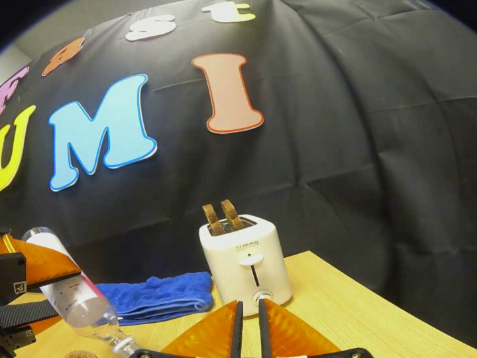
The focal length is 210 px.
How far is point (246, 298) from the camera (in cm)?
31.2
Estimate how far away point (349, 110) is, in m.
0.452
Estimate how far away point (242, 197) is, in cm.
54.1
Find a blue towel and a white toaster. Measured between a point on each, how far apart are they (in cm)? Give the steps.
Blue towel: at (163, 299), depth ~ 37.1 cm
White toaster: at (242, 250), depth ~ 30.3 cm
Offset in the image plane ~ 21.3 cm
Depth offset = 37.1 - 30.3 = 6.8 cm
Distance = sqrt(offset in the image plane**2 + depth offset**2) = sqrt(21.3**2 + 6.8**2) = 22.4 cm
